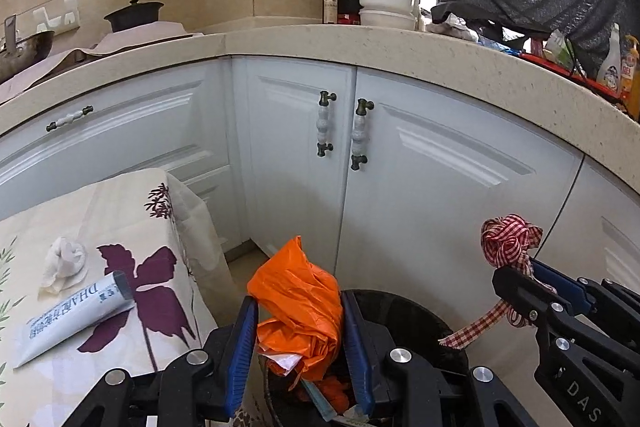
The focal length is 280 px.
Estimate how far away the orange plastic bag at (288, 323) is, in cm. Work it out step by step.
Physical size: about 4.2 cm
Edge pixels: (261, 346), (337, 283)
Size in pixels = sqrt((337 - 261)^2 + (346 - 283)^2) = 99 px
Depth = focal length * physical size / size in pixels = 280 * 4.2 / 99 = 11.9 cm
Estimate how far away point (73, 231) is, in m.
0.248
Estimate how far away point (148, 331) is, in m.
0.164
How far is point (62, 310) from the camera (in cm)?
14.2
